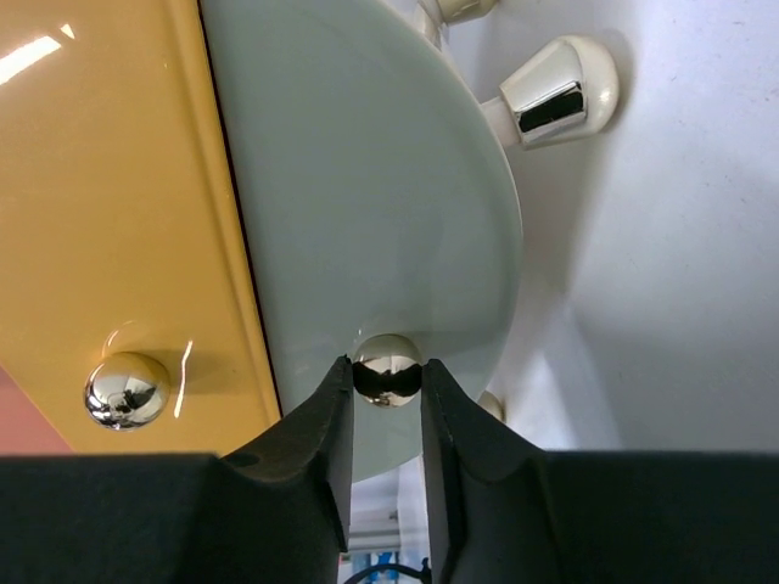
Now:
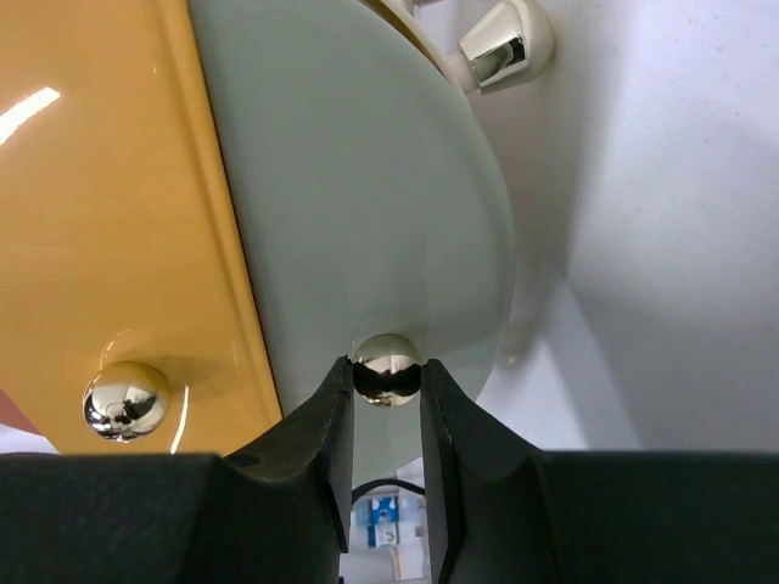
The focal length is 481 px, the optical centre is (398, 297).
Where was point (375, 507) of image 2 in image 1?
[374, 563]
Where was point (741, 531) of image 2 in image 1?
on the gripper
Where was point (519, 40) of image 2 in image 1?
[576, 89]
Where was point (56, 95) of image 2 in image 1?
moved
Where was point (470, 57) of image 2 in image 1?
[514, 107]
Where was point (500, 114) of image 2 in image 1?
[540, 171]
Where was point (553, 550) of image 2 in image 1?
on the gripper
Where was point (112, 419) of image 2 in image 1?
moved
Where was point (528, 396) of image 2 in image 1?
hidden
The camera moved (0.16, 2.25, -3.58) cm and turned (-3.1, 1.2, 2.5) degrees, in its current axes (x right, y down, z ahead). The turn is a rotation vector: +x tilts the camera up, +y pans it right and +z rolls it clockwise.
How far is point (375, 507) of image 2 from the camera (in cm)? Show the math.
In image 1: (374, 563)
Lens distortion: small
Corrected for the turn = (374, 563) rotated by (3.1, -1.2, -2.5) degrees = (375, 531)
Disparity in y = 531 - 507 = 24 px
Pixels from centre = 531 - 297 = 234 px
Depth = (focal length * move down - pixels from centre * move ahead) / disparity = (481 * 2.25 - 234 * (-3.58)) / 24 = (1082.25 - (-837.72)) / 24 = 1919.97 / 24 = 80.0 cm
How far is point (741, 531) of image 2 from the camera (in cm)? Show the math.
In image 1: it moves with the camera, so can't triangulate
Depth by eye: about 3.1 cm
